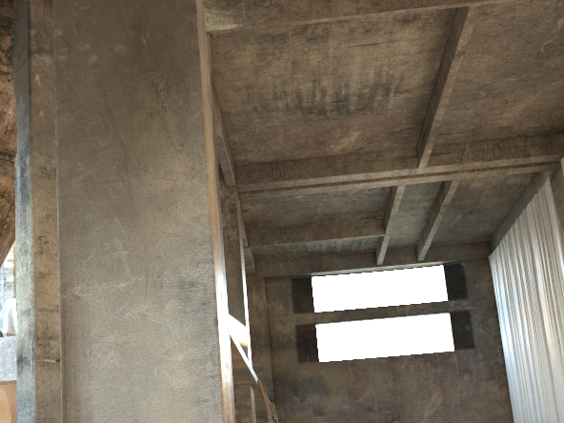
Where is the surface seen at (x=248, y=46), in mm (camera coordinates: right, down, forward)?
(-635, -3031, 15841)

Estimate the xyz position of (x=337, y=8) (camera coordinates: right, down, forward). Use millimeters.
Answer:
(901, -3304, 14170)

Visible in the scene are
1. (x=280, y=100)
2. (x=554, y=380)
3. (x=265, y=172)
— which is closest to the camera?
(x=280, y=100)

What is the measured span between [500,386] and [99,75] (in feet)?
81.7

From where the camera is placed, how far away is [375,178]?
21.7 meters

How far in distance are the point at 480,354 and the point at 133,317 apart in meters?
24.9

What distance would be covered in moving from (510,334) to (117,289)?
23.2 m

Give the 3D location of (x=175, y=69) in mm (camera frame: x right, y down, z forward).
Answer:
(-781, -1035, 6234)

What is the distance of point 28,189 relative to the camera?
7.19 m

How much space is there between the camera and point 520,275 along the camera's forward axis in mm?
25349

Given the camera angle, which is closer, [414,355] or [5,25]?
[5,25]

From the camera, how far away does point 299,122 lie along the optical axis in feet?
62.9

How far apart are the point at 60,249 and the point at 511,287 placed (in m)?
22.5

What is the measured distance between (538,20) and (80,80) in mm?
11792

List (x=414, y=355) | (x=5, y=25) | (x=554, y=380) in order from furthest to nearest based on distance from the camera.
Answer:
(x=414, y=355), (x=554, y=380), (x=5, y=25)

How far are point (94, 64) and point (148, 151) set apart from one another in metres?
0.82

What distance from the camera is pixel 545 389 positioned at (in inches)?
924

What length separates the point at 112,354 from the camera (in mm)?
5571

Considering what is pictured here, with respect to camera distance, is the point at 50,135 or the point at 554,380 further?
the point at 554,380

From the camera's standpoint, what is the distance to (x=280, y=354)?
29115 millimetres

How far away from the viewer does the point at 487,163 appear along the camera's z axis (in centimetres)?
2112

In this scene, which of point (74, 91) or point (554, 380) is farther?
point (554, 380)

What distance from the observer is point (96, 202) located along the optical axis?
593cm
